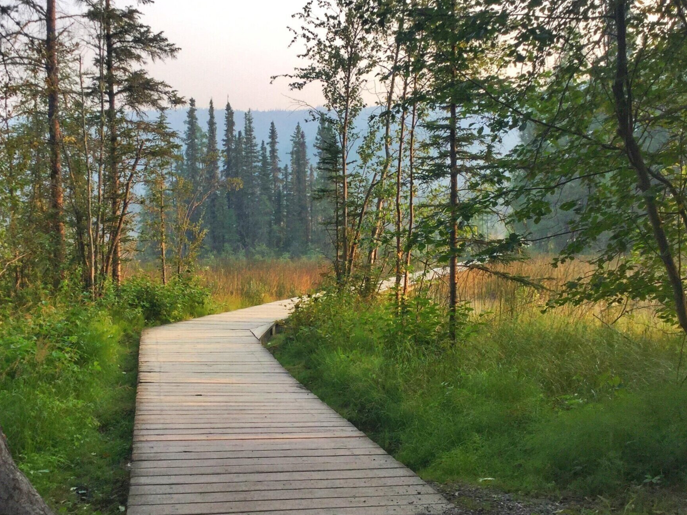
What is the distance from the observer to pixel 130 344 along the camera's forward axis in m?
9.77

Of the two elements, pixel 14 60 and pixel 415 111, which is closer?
pixel 14 60

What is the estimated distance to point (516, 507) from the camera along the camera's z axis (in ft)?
12.8

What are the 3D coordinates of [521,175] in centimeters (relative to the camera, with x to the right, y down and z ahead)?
(134, -62, 492)

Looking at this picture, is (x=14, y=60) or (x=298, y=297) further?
(x=298, y=297)

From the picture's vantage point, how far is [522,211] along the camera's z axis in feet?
14.9

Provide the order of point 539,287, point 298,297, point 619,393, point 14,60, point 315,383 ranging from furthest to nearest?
point 298,297 > point 315,383 > point 539,287 > point 619,393 > point 14,60

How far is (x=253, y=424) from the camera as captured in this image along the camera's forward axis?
5426mm

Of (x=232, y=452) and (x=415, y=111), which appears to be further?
(x=415, y=111)

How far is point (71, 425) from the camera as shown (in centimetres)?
511

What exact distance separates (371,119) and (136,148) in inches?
217

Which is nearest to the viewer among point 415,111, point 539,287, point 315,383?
point 539,287

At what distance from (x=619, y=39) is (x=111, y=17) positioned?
10497 mm

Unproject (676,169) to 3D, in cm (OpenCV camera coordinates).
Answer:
(265, -71, 530)

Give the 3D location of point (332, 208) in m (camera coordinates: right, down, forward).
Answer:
(-0.29, -1.26, 16.10)

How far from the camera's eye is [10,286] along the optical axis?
922 cm

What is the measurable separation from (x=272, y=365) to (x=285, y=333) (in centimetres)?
324

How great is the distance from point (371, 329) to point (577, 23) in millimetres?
5027

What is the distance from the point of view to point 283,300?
1782 centimetres

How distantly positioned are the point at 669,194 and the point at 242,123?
2388 inches

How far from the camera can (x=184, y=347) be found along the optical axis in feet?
29.8

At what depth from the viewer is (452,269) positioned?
24.5ft

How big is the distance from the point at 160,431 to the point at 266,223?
50740 millimetres
